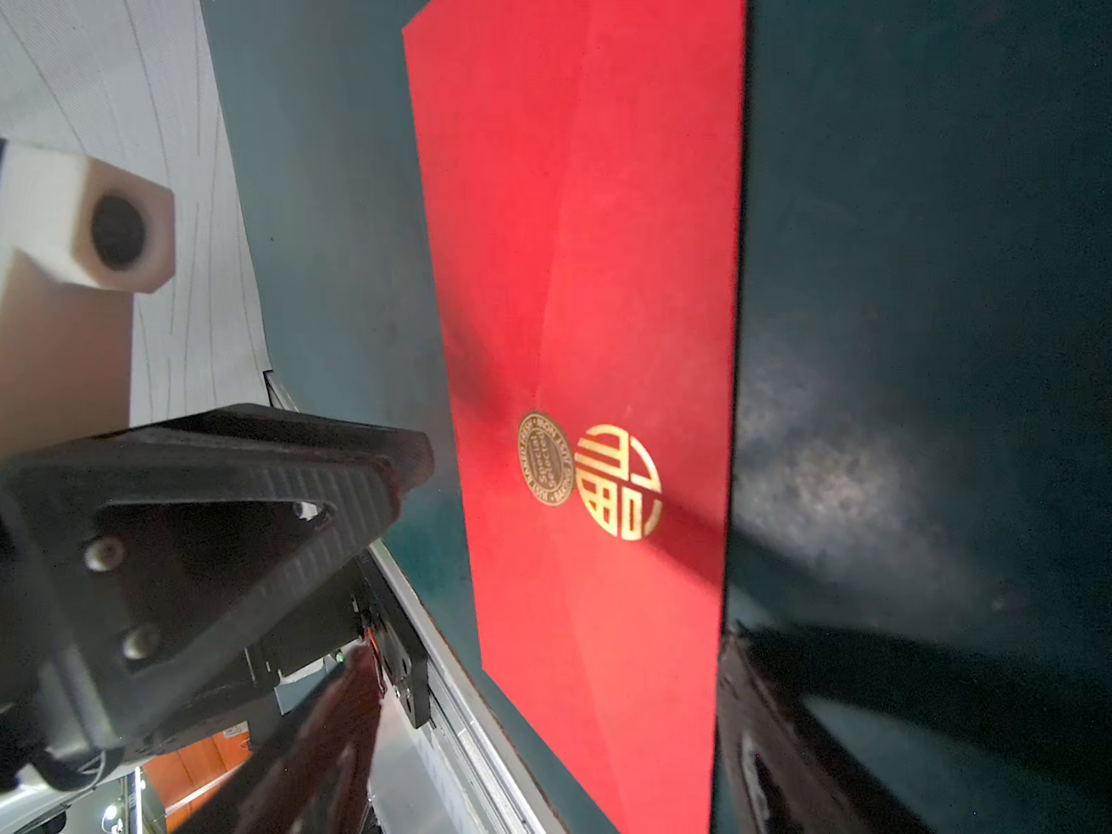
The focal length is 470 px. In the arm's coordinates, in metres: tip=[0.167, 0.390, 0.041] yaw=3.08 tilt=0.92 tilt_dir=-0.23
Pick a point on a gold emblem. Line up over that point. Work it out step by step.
Gold emblem: pixel (617, 491)
Going straight down, the gripper lands at: (642, 608)
Error right in the image ≈ -0.009 m
Error up in the image ≈ 0.027 m
Image right, in the arm's axes = (cos(yaw), sin(yaw)) = (cos(3.08), sin(3.08)) = (-0.998, 0.062)
Image up, in the arm's axes = (-sin(yaw), cos(yaw)) = (-0.062, -0.998)
Move = error right * image right + error up * image up = -0.009 * (-0.998, 0.062) + 0.027 * (-0.062, -0.998) = (0.007, -0.028) m
Target = tip + move = (0.167, 0.390) + (0.007, -0.028) = (0.174, 0.362) m
Length of the move = sqrt(0.007^2 + (-0.028)^2) = 0.029 m
Lined up before moving (within 0.02 m)? 0.029 >= 0.02, so no
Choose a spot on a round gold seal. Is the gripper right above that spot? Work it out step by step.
Round gold seal: pixel (543, 447)
Going straight down, the gripper lands at: (642, 608)
Error right in the image ≈ -0.037 m
Error up in the image ≈ 0.028 m
Image right, in the arm's axes = (cos(yaw), sin(yaw)) = (cos(3.08), sin(3.08)) = (-0.998, 0.062)
Image up, in the arm's axes = (-sin(yaw), cos(yaw)) = (-0.062, -0.998)
Move = error right * image right + error up * image up = -0.037 * (-0.998, 0.062) + 0.028 * (-0.062, -0.998) = (0.035, -0.030) m
Target = tip + move = (0.167, 0.390) + (0.035, -0.030) = (0.202, 0.360) m
Length of the move = sqrt(0.035^2 + (-0.030)^2) = 0.046 m
Lined up (within 0.02 m)? 0.046 >= 0.02, so no
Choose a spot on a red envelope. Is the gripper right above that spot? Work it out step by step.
Red envelope: pixel (579, 105)
Going straight down, the gripper lands at: (642, 608)
Error right in the image ≈ -0.023 m
Error up in the image ≈ 0.103 m
Image right, in the arm's axes = (cos(yaw), sin(yaw)) = (cos(3.08), sin(3.08)) = (-0.998, 0.062)
Image up, in the arm's axes = (-sin(yaw), cos(yaw)) = (-0.062, -0.998)
Move = error right * image right + error up * image up = -0.023 * (-0.998, 0.062) + 0.103 * (-0.062, -0.998) = (0.017, -0.104) m
Target = tip + move = (0.167, 0.390) + (0.017, -0.104) = (0.184, 0.286) m
Length of the move = sqrt(0.017^2 + (-0.104)^2) = 0.105 m
Lined up (within 0.02 m)? 0.105 >= 0.02, so no
